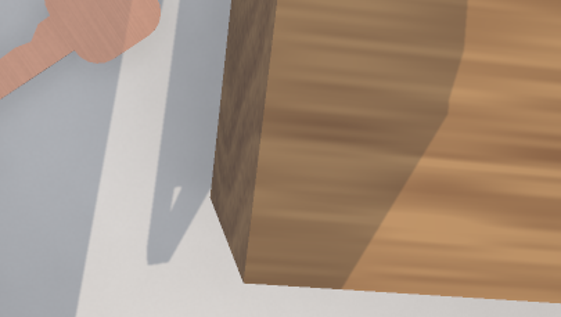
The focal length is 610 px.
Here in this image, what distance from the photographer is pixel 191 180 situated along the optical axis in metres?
0.132

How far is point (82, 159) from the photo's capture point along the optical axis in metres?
0.126

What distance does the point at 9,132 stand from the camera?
4.79 inches

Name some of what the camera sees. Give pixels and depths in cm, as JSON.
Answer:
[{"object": "key", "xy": [68, 28], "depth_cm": 11.8}, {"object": "block", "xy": [504, 123], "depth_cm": 9.1}]

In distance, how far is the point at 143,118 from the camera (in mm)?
127
